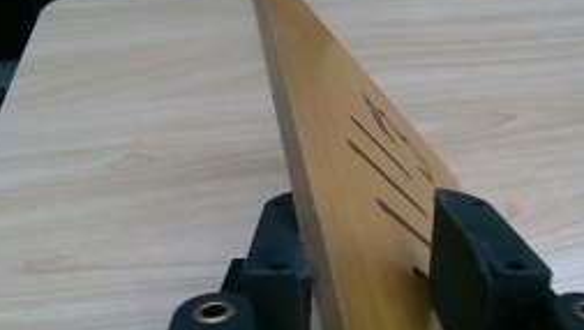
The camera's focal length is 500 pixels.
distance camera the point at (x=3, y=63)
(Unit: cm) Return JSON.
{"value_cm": 129.0}

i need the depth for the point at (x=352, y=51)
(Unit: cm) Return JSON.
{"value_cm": 31.0}

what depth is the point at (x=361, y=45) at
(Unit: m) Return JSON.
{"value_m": 0.315}

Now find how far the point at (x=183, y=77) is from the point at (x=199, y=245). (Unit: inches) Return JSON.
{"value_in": 4.8}

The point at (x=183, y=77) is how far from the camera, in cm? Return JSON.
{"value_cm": 29.9}

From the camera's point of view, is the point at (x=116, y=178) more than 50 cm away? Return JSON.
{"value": false}

